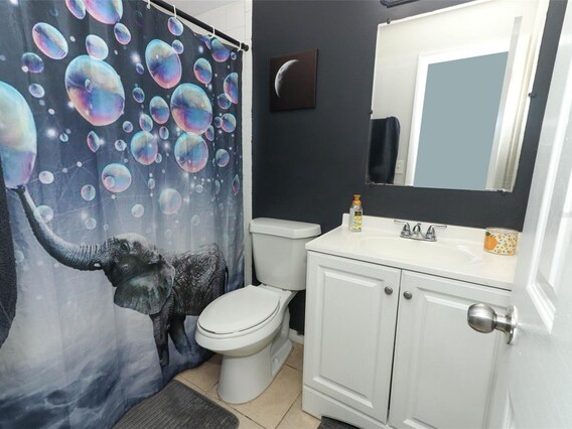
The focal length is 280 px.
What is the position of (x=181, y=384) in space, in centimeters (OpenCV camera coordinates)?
(-57, 93, 153)

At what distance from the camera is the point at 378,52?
1.43m

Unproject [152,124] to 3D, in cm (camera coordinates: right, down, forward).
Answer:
(-61, -41, 127)

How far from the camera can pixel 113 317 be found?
1215 millimetres

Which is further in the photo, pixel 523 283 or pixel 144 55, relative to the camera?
pixel 144 55

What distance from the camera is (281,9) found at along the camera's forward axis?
1.62 metres

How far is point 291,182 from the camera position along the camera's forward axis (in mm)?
1764

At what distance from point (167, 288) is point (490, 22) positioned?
189 cm

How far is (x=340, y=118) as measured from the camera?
5.14 feet

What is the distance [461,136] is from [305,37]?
0.97 m

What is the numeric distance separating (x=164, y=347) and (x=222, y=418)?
0.45 m

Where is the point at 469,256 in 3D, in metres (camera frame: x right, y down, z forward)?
(0.75, 0.17, 1.20)

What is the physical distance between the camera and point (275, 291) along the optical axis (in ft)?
5.39

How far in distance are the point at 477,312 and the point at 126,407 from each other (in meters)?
1.56

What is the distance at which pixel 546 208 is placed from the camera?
1.54ft

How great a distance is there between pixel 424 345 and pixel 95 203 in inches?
54.1

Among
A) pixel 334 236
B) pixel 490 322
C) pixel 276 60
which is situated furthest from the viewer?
pixel 276 60

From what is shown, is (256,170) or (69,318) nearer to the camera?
(69,318)

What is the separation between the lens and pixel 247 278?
2.01 metres

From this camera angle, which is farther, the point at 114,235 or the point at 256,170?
the point at 256,170

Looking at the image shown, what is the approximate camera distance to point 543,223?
474mm

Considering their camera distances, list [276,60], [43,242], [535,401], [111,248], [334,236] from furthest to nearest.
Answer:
[276,60]
[334,236]
[111,248]
[43,242]
[535,401]

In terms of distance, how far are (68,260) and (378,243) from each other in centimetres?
132
